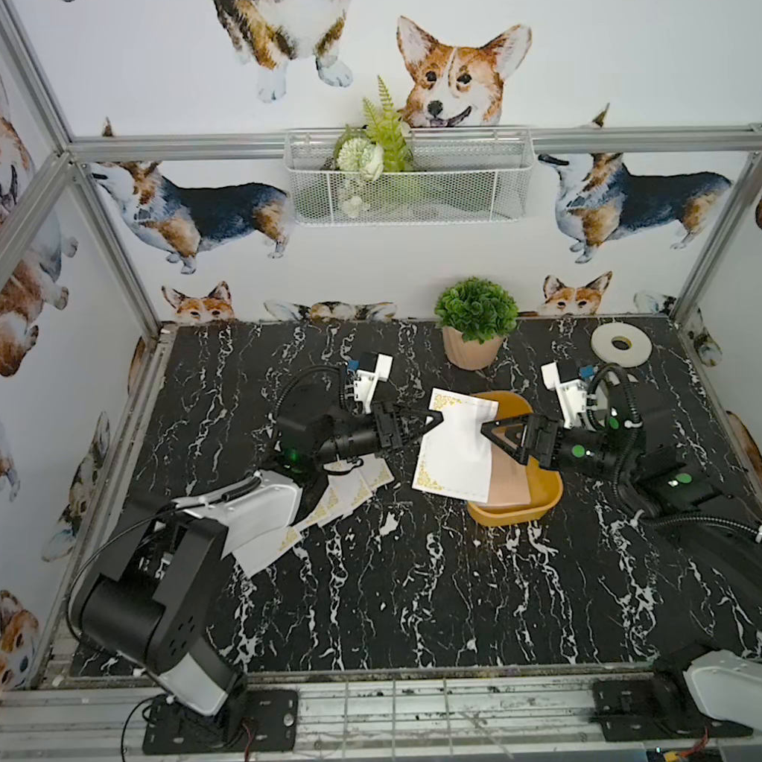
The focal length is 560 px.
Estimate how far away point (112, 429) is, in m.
1.10
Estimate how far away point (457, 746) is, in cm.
73.8
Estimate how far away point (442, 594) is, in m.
0.86
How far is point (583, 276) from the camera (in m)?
1.20
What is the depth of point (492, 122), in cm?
94.2
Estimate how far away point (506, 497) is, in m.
0.95
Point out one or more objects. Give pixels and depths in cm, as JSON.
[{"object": "stack of stationery paper", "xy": [509, 482], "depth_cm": 97.8}, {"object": "artificial fern with flower", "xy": [362, 156], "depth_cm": 83.7}, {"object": "potted green plant", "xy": [474, 315], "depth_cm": 101.3}, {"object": "white tape roll", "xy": [602, 339], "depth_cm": 120.9}, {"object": "aluminium frame rail", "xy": [81, 138], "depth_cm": 93.8}]
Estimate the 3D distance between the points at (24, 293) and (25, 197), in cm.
14.6
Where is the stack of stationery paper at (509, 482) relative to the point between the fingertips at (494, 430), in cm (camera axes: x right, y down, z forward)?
6.2, 11.3, 20.2
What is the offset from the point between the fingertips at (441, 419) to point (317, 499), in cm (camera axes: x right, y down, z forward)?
-16.5, 9.5, -7.7
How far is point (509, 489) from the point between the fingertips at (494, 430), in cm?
23.0
